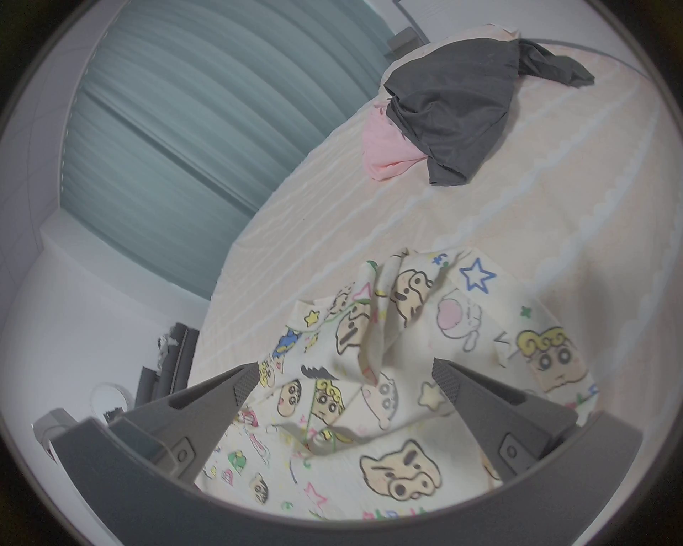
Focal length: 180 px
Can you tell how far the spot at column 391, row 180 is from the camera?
approx. 0.267 metres
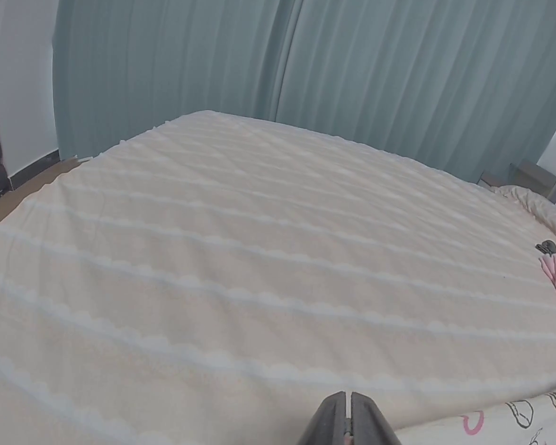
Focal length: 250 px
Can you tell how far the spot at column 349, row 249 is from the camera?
approx. 0.343 metres
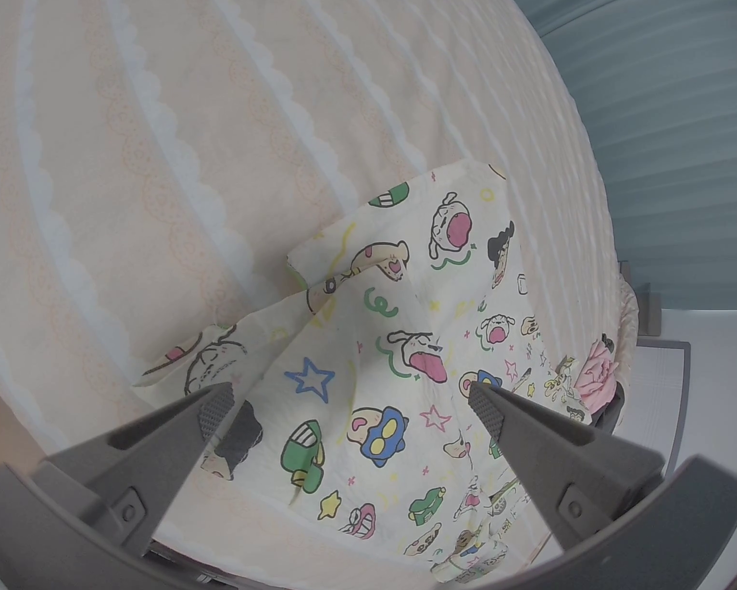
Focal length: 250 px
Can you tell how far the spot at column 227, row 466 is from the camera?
approx. 0.107 metres
